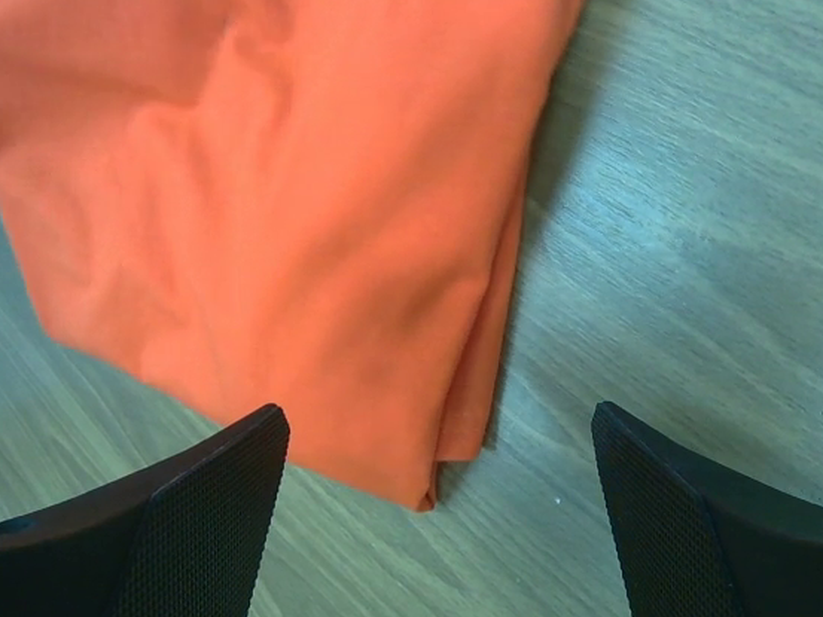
How far should you strafe to line up with the orange fabric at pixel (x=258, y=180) in centimeters? No need to be exact.
Answer: left by 7
What forward distance along the gripper's pointing direction separates the fingertips from the orange fabric in centimeters? No need to be exact.
Answer: 11
